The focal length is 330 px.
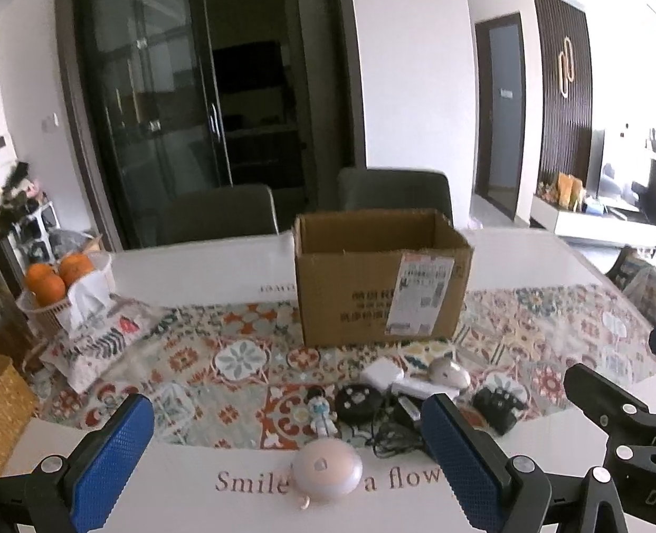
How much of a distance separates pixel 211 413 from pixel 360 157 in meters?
1.421

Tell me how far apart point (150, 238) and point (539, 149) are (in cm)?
312.1

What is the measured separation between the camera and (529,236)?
2.657 feet

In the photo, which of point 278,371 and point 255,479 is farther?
point 278,371

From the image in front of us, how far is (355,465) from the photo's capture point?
27.7 cm

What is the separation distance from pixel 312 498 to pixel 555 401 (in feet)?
1.160

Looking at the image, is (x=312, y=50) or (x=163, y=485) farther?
(x=312, y=50)

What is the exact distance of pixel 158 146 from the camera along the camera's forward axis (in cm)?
153.9

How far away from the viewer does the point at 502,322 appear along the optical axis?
49.9cm

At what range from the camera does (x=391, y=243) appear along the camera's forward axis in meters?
0.544

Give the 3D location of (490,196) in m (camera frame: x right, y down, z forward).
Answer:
(1.966, -0.884, 3.514)

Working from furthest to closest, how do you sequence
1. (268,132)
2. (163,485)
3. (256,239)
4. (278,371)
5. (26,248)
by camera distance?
(268,132) > (26,248) > (256,239) > (278,371) > (163,485)

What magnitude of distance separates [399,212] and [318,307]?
21.3cm

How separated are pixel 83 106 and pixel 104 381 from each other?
1.740 metres

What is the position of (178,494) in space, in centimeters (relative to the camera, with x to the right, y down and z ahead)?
(-15.7, 24.5, 25.9)

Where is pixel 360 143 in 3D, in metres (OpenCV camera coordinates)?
(0.167, -0.602, 1.505)

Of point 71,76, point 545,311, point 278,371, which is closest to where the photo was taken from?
point 278,371

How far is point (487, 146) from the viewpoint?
3378mm

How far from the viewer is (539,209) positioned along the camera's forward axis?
7.767ft

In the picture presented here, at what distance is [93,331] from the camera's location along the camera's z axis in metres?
0.408

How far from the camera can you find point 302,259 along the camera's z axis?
396mm

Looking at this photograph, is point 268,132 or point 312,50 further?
point 268,132

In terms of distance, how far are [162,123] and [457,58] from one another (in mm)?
1567
